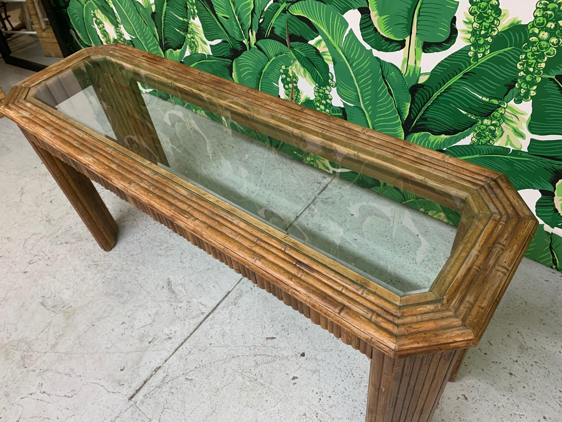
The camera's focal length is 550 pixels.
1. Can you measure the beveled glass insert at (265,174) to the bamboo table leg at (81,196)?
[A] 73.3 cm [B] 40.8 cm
A
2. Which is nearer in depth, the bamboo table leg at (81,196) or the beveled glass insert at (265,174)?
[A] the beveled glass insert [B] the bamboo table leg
A
